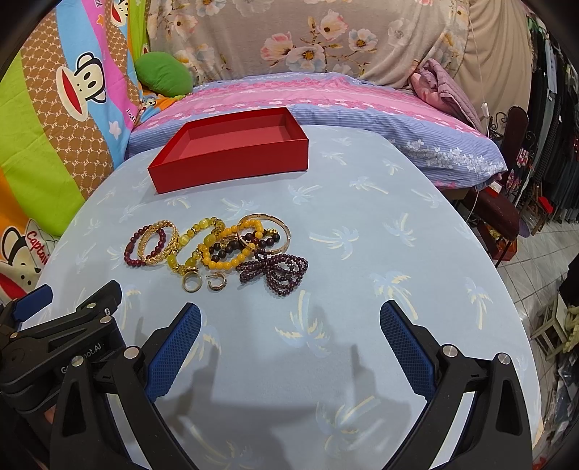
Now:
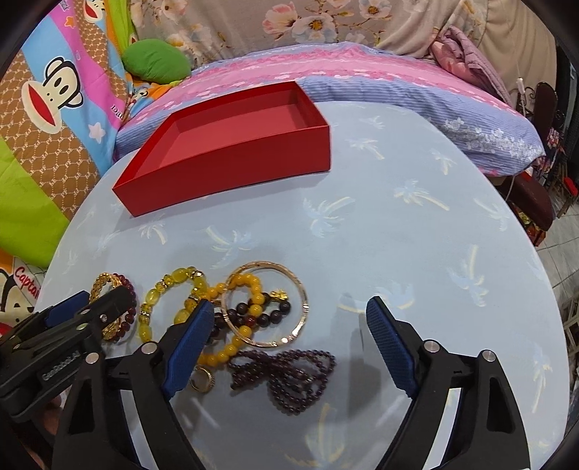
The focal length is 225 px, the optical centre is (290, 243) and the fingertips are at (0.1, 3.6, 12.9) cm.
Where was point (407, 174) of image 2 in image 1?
[361, 174]
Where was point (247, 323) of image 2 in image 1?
[252, 242]
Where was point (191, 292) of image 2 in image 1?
[213, 230]
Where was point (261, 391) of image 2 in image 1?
[259, 283]
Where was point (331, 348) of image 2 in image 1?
[305, 258]
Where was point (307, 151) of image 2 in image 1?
[291, 156]
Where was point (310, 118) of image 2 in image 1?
[295, 134]
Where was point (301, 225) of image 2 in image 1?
[286, 198]
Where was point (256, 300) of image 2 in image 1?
[259, 229]
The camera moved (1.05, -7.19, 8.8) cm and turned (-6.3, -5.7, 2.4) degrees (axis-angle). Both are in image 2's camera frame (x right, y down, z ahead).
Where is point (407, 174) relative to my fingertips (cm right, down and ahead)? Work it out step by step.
In image 1: (361, 174)
Lens distortion: large, but it mostly cancels out here
Corrected for the turn = (361, 174) rotated by (6.3, 5.7, -2.4) degrees = (386, 139)
Disparity in y = 139 - 174 = -35 px
Pixels from centre = 139 - 243 = -104 px
Depth = (focal length * move down - pixels from centre * move ahead) / disparity = (225 * (-7.19) - (-104) * 8.8) / (-35) = (-1617.75 - (-915.2)) / (-35) = -702.55 / (-35) = 20.1 cm
Right of the camera: about 12.0 cm
Down from the camera: about -7.0 cm
Offset = (right, down, depth) - fingertips = (12.0, -7.0, 20.1) - (0.1, 3.6, 12.9) = (11.9, -10.6, 7.2) cm
Between the fingers? no
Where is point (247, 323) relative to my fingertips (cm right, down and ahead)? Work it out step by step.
In image 1: (252, 242)
Lens distortion: small
Corrected for the turn = (252, 242) rotated by (6.3, 5.7, -2.4) degrees = (274, 218)
Disparity in y = 218 - 323 = -105 px
Pixels from centre = 218 - 243 = -25 px
Depth = (focal length * move down - pixels from centre * move ahead) / disparity = (225 * (-7.19) - (-25) * 8.8) / (-105) = (-1617.75 - (-220)) / (-105) = -1397.75 / (-105) = 13.3 cm
Right of the camera: about -2.7 cm
Down from the camera: about 5.1 cm
Offset = (right, down, depth) - fingertips = (-2.7, 5.1, 13.3) - (0.1, 3.6, 12.9) = (-2.8, 1.5, 0.4) cm
Between the fingers? maybe
